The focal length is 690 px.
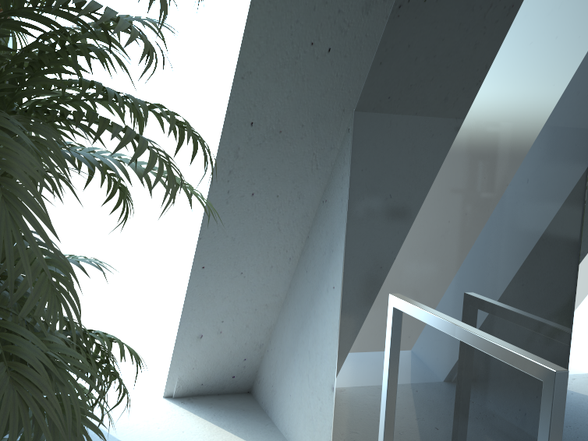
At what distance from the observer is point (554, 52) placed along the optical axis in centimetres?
144

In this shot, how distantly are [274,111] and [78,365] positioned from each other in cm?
144

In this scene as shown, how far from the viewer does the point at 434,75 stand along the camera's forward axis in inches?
74.0

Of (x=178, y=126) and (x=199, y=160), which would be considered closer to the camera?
(x=178, y=126)

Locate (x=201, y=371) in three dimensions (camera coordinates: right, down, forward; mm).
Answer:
(-434, 708, 3231)

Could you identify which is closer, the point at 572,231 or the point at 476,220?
the point at 572,231

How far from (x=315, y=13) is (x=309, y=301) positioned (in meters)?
1.14

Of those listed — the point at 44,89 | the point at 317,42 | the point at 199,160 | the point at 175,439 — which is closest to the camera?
the point at 44,89

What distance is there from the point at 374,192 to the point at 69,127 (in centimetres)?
115

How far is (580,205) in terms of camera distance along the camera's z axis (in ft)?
4.49

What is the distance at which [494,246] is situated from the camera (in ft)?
5.31

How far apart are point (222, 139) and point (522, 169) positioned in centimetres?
109

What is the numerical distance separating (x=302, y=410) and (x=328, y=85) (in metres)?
1.30

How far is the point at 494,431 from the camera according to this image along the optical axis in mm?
1605

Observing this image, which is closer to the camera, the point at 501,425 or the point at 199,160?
the point at 501,425

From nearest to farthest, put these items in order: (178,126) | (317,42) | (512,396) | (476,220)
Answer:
1. (178,126)
2. (512,396)
3. (476,220)
4. (317,42)

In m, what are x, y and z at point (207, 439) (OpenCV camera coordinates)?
(-0.36, 0.91, 2.88)

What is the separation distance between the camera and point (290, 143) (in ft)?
7.88

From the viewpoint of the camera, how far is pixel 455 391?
5.77 ft

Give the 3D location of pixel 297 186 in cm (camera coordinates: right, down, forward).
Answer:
(1, -13, 255)

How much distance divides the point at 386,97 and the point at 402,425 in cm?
98

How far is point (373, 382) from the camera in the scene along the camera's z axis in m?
2.18

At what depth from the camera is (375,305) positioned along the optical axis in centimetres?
218
